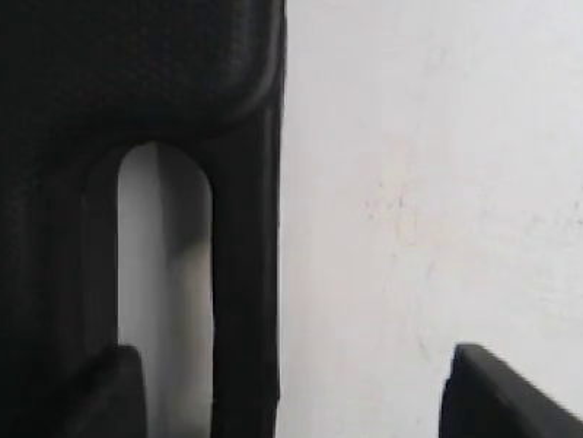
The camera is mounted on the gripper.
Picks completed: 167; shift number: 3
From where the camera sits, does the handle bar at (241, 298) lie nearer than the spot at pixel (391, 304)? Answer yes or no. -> yes
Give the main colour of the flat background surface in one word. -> White
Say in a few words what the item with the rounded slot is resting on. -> a pale, marked surface
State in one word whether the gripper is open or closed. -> Open
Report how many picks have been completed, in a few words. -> 167 picks
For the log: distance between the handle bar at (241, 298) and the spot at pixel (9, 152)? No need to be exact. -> 5 centimetres
